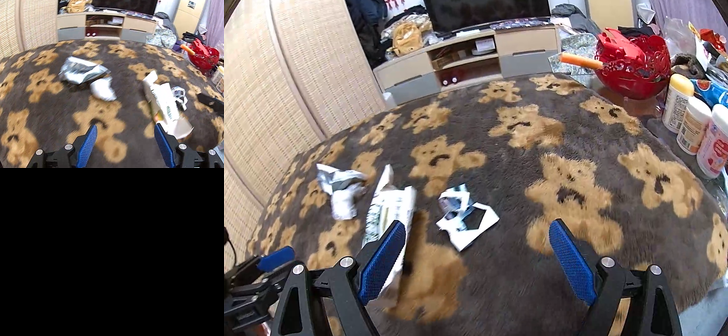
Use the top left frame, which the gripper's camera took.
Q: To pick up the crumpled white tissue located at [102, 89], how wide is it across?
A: 42 millimeters
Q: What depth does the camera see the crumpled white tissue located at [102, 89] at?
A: 206 millimeters
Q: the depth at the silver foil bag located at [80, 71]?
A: 211 millimeters
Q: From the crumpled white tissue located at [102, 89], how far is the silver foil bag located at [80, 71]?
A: 65 millimeters
